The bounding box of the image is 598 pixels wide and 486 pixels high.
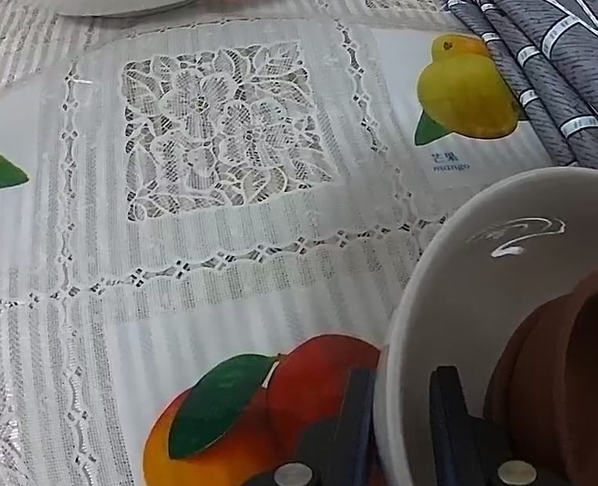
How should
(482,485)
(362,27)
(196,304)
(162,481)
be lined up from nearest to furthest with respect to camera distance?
1. (482,485)
2. (162,481)
3. (196,304)
4. (362,27)

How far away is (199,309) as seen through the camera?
5.90 inches

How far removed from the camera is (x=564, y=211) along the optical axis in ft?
0.375

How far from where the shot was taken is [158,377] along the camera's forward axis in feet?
0.454

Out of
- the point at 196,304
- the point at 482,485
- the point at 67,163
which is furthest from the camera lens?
the point at 67,163

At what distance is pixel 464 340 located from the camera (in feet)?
0.382

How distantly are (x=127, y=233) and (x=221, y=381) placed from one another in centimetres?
6.1

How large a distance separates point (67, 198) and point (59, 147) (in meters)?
0.026

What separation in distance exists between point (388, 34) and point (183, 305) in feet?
0.526

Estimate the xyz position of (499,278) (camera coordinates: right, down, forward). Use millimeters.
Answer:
(53, 9, 120)

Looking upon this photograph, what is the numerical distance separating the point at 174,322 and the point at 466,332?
3.45 inches

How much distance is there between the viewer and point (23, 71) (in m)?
0.198

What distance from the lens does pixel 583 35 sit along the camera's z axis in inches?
6.53

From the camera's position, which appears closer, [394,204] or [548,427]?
[548,427]

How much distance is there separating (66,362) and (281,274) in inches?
3.03

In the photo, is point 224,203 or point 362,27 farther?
point 362,27

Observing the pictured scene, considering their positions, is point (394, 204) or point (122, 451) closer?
point (122, 451)

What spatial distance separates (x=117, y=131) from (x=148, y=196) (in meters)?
0.035

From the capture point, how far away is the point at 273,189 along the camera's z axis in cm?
17.4

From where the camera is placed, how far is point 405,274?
6.35 inches

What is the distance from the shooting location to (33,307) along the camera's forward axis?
0.145 meters

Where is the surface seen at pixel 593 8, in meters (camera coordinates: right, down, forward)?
(0.148, -0.128, 0.199)

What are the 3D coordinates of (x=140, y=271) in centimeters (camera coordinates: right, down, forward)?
(-5.3, 0.9, 15.5)
